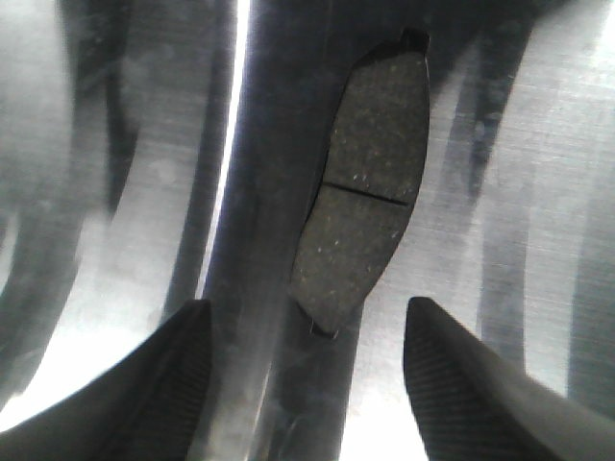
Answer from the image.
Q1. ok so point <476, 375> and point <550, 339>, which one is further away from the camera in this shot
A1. point <550, 339>

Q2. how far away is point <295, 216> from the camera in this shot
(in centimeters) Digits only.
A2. 19.4

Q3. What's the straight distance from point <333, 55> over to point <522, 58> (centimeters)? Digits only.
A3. 6.7

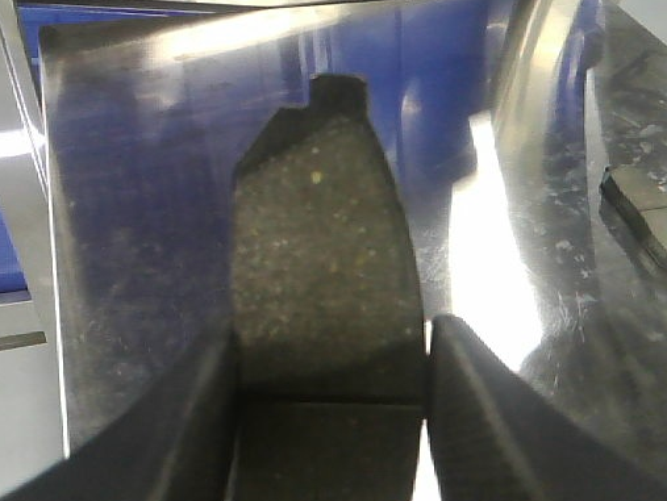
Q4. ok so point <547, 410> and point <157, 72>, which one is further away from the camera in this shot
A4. point <157, 72>

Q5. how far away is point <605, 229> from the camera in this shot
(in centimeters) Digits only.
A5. 47.7

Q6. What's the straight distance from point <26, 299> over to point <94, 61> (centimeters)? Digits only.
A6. 52.3

